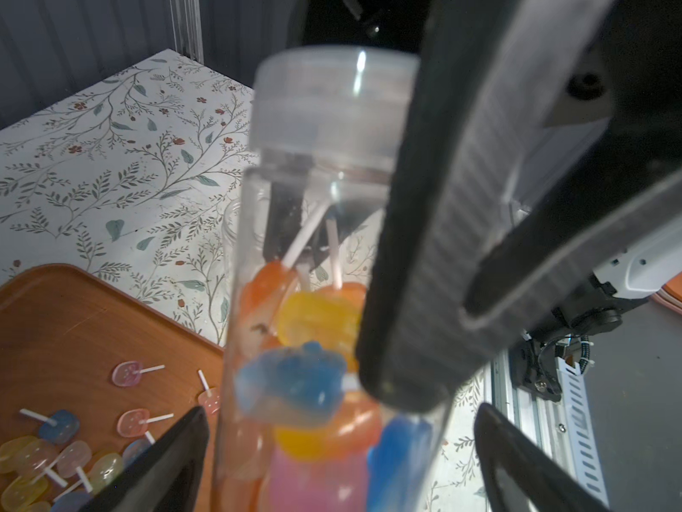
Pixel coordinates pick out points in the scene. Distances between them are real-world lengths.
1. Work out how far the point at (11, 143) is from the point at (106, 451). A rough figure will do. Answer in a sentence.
Measured point to point, the point at (11, 143) and the point at (106, 451) are 0.38m apart.
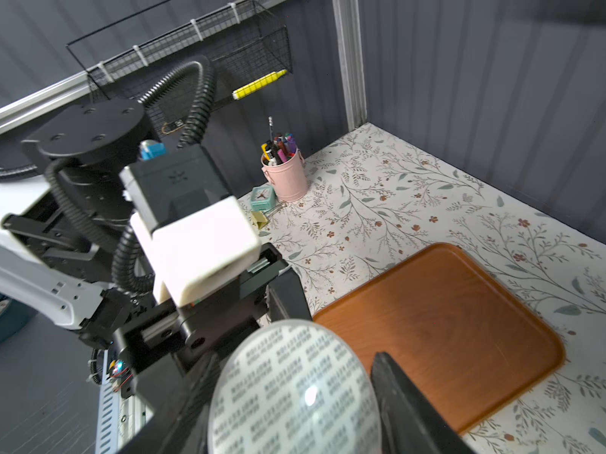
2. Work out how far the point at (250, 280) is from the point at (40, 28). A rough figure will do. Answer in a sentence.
Measured point to point, the point at (250, 280) and the point at (40, 28) are 0.62m apart.
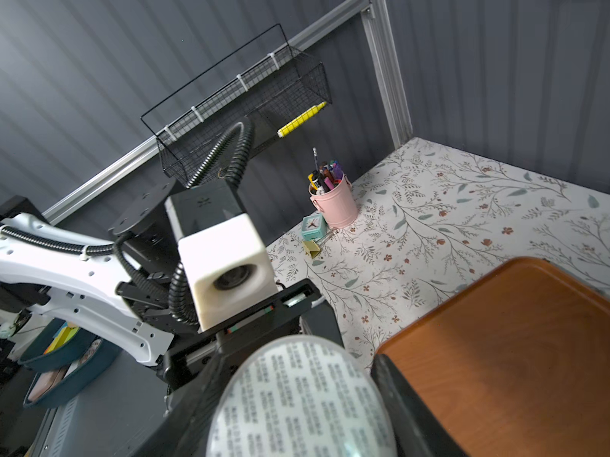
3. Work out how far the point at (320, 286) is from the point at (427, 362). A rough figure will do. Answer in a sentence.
Measured point to point, the point at (320, 286) and the point at (427, 362) are 0.25m apart.
